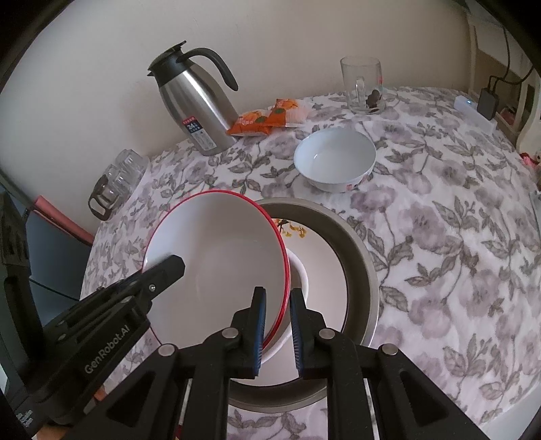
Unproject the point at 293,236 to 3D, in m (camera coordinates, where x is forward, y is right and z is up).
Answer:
(0.230, 0.022, 0.002)

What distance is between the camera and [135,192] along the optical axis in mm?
543

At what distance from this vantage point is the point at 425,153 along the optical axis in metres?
0.258

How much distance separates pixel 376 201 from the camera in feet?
0.852

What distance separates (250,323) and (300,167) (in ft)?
0.766

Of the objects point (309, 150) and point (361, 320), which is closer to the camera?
point (361, 320)

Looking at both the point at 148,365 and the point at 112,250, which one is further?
the point at 112,250

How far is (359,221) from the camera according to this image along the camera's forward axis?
0.258m

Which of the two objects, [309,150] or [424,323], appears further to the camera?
[309,150]

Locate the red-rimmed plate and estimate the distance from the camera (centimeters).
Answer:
(216, 257), 16.4 centimeters

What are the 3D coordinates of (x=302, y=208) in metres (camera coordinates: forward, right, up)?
(0.228, 0.032, 0.033)

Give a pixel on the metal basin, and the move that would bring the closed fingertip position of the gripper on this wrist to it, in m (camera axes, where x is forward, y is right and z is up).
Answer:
[358, 264], offset (0.049, 0.076, 0.013)

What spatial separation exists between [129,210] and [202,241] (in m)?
0.522

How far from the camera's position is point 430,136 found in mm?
265

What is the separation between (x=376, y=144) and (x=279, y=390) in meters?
0.373

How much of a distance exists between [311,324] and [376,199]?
0.233 m

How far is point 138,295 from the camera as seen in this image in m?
0.097

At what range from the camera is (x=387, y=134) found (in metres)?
0.299

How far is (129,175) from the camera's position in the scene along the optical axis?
1.656 ft
